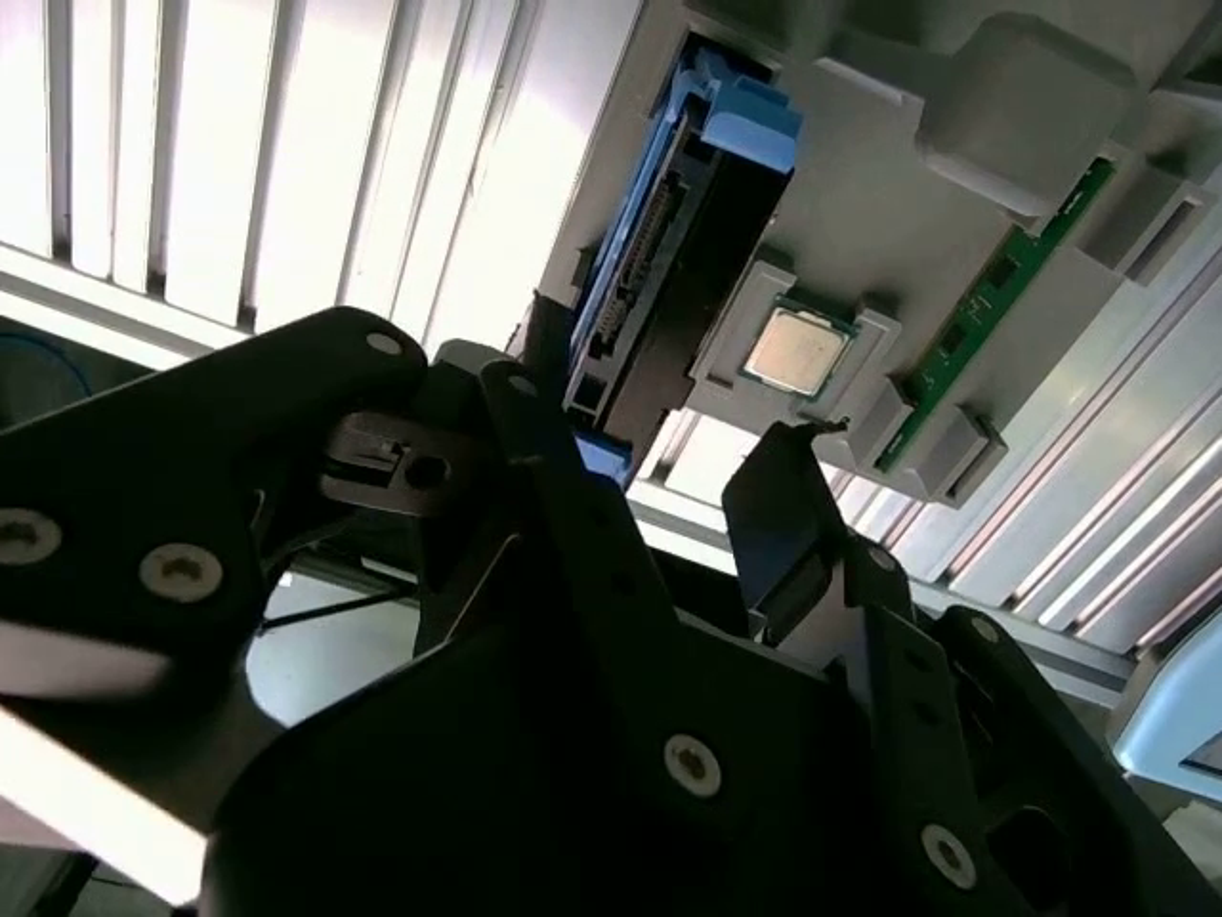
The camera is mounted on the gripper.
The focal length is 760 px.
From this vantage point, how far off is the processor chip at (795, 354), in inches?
about 11.8in
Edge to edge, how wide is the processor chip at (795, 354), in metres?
about 0.032m
